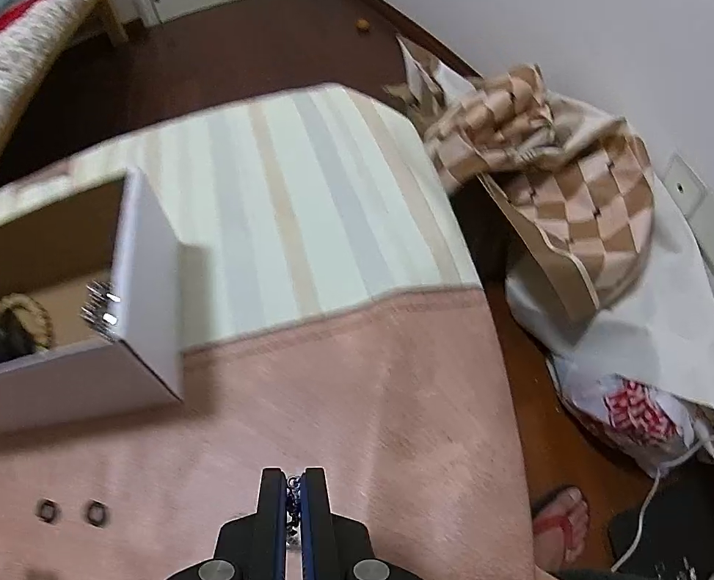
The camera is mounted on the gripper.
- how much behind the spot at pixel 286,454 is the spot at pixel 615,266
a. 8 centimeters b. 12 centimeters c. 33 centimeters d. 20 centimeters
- c
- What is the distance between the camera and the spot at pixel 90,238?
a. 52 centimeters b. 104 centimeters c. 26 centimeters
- c
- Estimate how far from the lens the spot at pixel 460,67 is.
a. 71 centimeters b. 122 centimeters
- b
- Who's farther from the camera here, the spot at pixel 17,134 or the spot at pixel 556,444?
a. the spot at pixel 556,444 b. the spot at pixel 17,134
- b
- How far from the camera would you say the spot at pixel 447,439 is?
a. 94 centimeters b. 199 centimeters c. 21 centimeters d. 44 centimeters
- c
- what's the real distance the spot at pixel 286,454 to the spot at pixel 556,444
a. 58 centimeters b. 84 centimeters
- a
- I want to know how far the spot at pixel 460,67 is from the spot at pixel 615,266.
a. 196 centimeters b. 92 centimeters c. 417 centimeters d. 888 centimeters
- b
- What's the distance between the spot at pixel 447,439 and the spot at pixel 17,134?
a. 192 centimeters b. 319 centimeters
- a
